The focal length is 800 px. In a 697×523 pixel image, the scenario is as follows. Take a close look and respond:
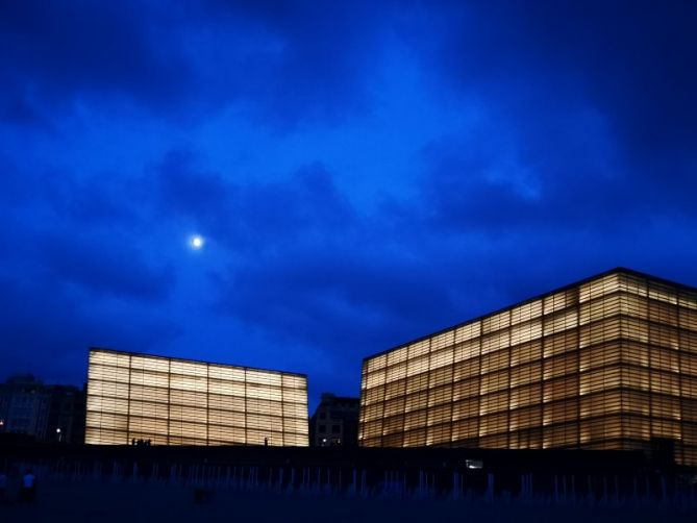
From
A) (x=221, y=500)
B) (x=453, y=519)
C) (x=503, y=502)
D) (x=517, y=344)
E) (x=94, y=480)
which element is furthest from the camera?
(x=517, y=344)

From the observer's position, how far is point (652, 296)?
68438 millimetres

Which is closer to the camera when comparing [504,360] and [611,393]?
[611,393]

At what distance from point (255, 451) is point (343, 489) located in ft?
28.9

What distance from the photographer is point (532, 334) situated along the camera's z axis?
3007 inches

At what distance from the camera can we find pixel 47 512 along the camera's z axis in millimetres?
25938

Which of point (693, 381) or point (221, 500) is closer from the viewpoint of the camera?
point (221, 500)

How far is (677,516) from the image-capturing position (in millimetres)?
30828

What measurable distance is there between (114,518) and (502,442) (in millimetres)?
58325

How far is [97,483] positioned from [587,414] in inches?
1578

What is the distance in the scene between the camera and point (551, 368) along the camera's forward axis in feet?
239

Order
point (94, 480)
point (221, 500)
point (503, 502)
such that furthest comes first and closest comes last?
point (94, 480) > point (503, 502) > point (221, 500)

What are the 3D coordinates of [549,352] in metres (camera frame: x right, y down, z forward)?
(18.51, 8.39, 73.56)

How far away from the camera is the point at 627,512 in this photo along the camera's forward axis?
34.2m

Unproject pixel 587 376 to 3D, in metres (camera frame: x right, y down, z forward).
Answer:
(20.42, 9.85, 68.38)

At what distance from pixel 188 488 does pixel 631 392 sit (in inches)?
1467

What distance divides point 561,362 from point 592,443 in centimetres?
854

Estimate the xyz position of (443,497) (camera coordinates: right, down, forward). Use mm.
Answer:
(5466, 13604, 46062)

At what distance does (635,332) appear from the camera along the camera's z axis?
66438 mm

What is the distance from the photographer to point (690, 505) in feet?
132

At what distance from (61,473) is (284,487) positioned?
15.1 meters

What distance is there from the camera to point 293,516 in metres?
26.2

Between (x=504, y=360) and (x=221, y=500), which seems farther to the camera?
(x=504, y=360)
